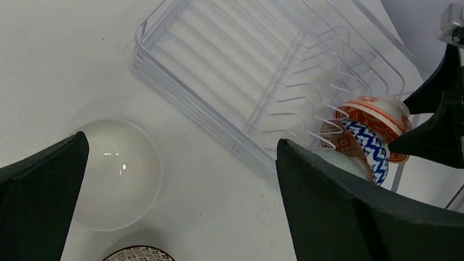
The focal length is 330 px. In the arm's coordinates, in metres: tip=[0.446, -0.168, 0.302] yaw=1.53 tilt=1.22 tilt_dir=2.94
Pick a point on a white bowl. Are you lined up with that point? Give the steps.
White bowl: at (120, 190)
Spot straight below the gripper: (100, 181)
Error right in the image ≈ 0.024 m
Error up in the image ≈ -0.009 m
Image right, in the arm's axes = (cos(yaw), sin(yaw)) = (cos(1.53), sin(1.53)) = (0.041, 0.999)
Image up, in the arm's axes = (-sin(yaw), cos(yaw)) = (-0.999, 0.041)
Move = error right * image right + error up * image up = 0.024 * (0.041, 0.999) + (-0.009) * (-0.999, 0.041) = (0.010, 0.024) m
Target = tip + move = (0.446, -0.168) + (0.010, 0.024) = (0.456, -0.144) m
Distance to move = sqrt(0.010^2 + 0.024^2) = 0.026 m
Lined up (within 0.02 m)? 0.026 >= 0.02, so no
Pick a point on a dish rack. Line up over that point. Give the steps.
Dish rack: at (261, 42)
Spot straight below the gripper: (100, 181)
Error right in the image ≈ 0.242 m
Error up in the image ≈ 0.241 m
Image right, in the arm's axes = (cos(yaw), sin(yaw)) = (cos(1.53), sin(1.53)) = (0.041, 0.999)
Image up, in the arm's axes = (-sin(yaw), cos(yaw)) = (-0.999, 0.041)
Move = error right * image right + error up * image up = 0.242 * (0.041, 0.999) + 0.241 * (-0.999, 0.041) = (-0.231, 0.252) m
Target = tip + move = (0.446, -0.168) + (-0.231, 0.252) = (0.215, 0.084) m
Distance to move = sqrt((-0.231)^2 + 0.252^2) = 0.342 m
Already lined up (within 0.02 m)? 0.342 >= 0.02, so no
